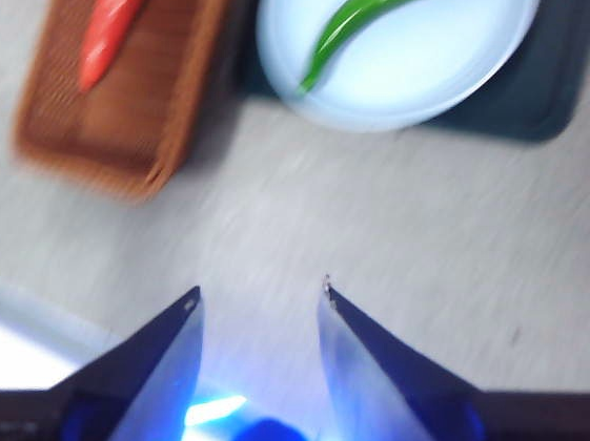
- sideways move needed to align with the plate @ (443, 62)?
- Right: 134 millimetres.
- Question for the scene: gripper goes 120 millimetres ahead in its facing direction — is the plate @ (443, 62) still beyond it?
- Yes.
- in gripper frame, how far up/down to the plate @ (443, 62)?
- Up: 45 millimetres.
